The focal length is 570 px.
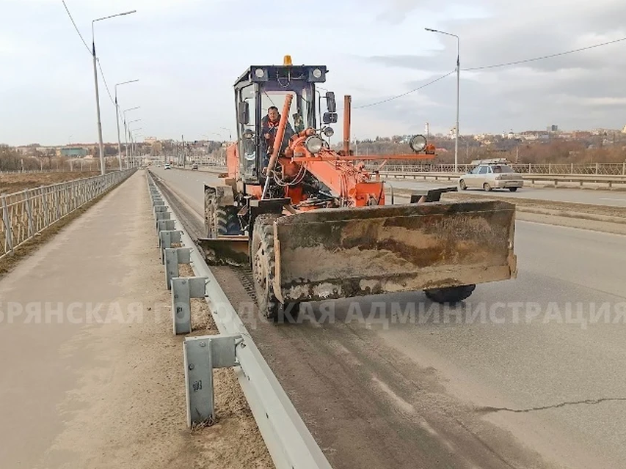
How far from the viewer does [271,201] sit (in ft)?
24.4

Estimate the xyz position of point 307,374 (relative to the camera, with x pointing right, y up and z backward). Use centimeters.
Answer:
(-4, -121, -492)

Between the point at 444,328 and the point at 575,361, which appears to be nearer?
the point at 575,361

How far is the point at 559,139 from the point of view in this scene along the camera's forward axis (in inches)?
2577

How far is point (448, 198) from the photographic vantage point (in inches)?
929

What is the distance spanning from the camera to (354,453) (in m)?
3.62

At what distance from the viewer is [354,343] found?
5.66m

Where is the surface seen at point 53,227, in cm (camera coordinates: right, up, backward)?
(-733, 20, -1617)

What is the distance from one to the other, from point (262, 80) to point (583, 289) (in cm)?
562

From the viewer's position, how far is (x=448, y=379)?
4.67 metres

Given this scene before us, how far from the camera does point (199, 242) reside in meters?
8.94

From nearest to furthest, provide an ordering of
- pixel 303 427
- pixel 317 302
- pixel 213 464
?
1. pixel 303 427
2. pixel 213 464
3. pixel 317 302

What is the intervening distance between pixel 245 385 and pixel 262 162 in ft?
20.6

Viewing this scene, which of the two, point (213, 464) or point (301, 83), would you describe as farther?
point (301, 83)

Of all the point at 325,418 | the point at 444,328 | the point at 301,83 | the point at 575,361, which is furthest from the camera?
the point at 301,83

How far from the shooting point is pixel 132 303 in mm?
7365

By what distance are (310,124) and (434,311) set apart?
13.3 ft

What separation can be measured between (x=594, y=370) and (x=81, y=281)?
23.8 feet

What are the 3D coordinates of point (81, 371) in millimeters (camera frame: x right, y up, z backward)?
(-2058, -1221, -5065)

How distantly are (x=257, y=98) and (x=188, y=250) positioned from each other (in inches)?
130

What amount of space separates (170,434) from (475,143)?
237 feet

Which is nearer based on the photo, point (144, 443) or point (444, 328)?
point (144, 443)

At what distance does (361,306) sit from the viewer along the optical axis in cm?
698
